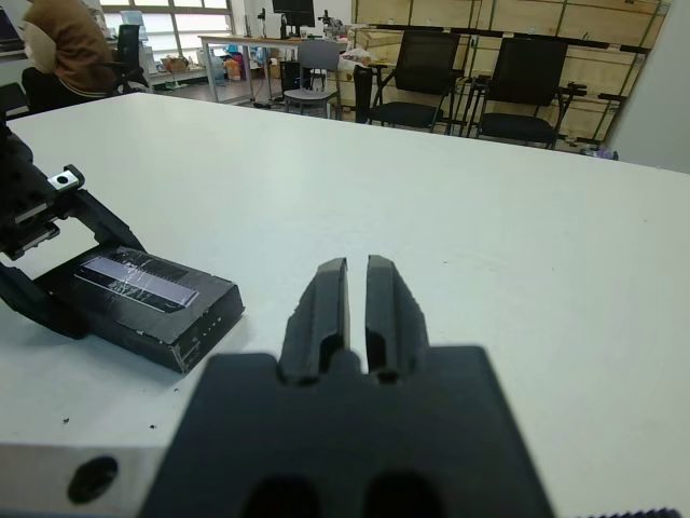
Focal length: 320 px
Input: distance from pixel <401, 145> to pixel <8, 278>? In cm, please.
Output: 52.7 cm.
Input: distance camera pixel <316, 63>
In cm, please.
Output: 259.1 cm.
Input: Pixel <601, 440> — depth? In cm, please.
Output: 15.6 cm.
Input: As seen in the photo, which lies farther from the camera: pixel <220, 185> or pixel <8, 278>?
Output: Pixel <220, 185>.
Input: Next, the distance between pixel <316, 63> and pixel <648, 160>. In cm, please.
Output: 249.2 cm.
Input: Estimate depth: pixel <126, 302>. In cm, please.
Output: 18.4 cm.
